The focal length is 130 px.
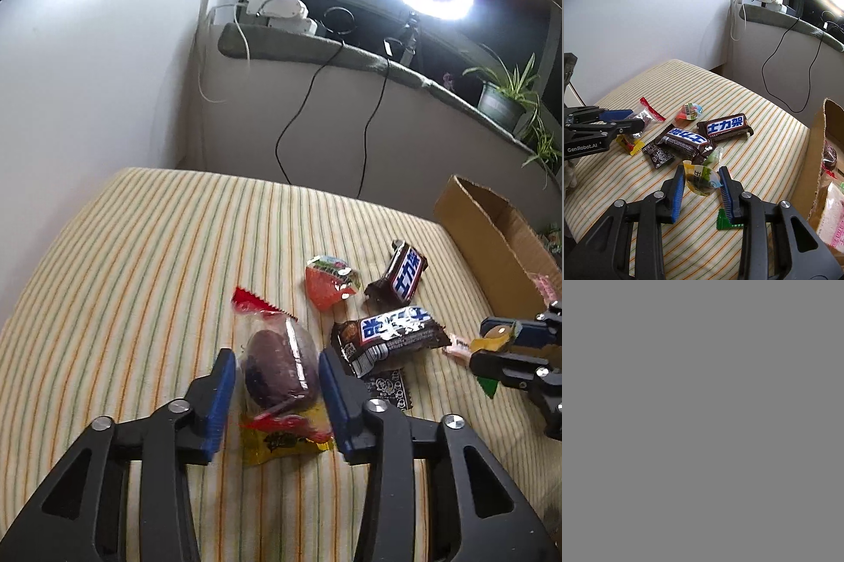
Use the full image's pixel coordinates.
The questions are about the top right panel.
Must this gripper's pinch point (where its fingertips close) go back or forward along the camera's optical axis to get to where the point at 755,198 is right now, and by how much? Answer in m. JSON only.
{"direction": "back", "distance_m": 0.055}

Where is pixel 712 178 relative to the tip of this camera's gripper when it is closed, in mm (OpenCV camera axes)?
(8, -3, -33)

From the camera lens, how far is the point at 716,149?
174mm

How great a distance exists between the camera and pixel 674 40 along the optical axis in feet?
1.06

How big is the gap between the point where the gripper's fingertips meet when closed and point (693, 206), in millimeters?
47

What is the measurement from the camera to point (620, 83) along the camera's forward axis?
0.29 meters

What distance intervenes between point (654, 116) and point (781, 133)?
201 millimetres

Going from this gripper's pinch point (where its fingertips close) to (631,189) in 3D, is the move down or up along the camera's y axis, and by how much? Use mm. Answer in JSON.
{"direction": "down", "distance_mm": 33}

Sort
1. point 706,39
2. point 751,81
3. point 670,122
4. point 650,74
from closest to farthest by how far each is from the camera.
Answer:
1. point 670,122
2. point 650,74
3. point 706,39
4. point 751,81

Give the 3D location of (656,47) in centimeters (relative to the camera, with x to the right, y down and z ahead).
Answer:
(-13.7, -26.8, 30.1)

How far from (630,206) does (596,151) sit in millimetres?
70

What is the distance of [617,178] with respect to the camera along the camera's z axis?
153 mm

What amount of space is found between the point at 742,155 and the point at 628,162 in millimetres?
159

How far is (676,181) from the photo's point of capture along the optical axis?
9.4cm

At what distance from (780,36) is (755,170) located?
477 millimetres

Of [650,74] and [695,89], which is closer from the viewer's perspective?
[695,89]

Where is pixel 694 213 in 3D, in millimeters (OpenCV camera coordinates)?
(-10, 84, 135)

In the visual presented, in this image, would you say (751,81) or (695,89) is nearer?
(695,89)

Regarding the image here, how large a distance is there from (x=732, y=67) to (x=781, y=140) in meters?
0.52

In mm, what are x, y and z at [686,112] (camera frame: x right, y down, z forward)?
(-26, -41, 195)

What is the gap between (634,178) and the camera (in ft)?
0.51

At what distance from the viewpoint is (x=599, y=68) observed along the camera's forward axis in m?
0.21

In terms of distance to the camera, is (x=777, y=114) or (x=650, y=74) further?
(x=650, y=74)

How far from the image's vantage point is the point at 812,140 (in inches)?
6.22

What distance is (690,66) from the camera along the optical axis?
30.2cm

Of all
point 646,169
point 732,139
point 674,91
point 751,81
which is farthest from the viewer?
point 751,81

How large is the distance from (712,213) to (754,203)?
8.2 centimetres
